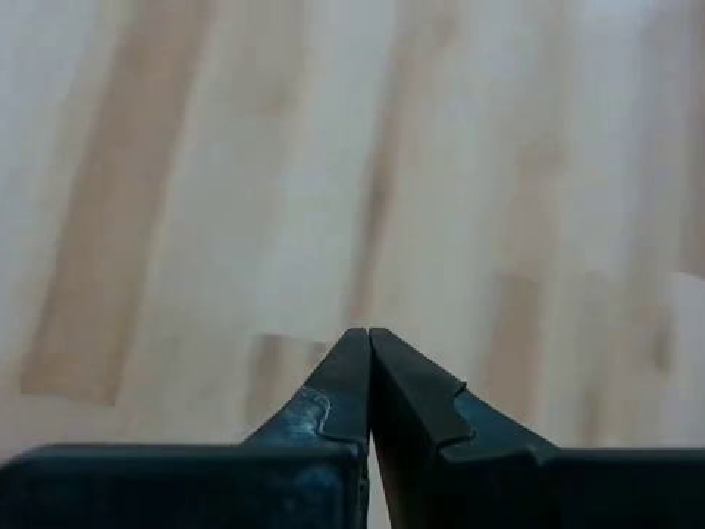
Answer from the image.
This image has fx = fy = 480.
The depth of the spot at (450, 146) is 22.4 cm.
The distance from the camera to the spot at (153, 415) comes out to 16.5 cm.
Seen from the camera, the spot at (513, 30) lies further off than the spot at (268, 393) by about 6.5 cm.
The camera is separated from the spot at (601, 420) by 24.2 cm.
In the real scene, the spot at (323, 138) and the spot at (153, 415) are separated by 12.6 cm, point to point.
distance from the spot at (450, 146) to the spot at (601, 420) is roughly 15.6 cm
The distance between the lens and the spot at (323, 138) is 20.0 cm.
